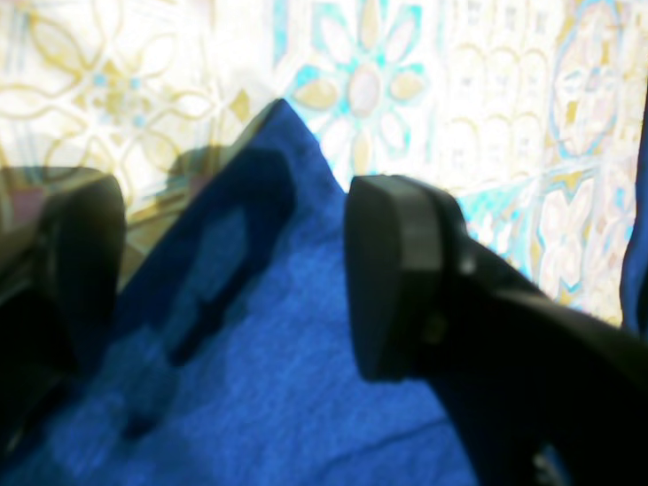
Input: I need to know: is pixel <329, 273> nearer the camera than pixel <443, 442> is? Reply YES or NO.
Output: YES.
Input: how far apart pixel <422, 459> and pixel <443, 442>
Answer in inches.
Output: 0.5 inches.
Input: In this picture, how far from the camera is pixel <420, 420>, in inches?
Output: 8.4 inches.
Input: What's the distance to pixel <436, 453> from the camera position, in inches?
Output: 9.0 inches.
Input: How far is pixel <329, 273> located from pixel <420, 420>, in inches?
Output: 3.6 inches.
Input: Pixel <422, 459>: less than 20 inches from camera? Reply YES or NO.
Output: YES.
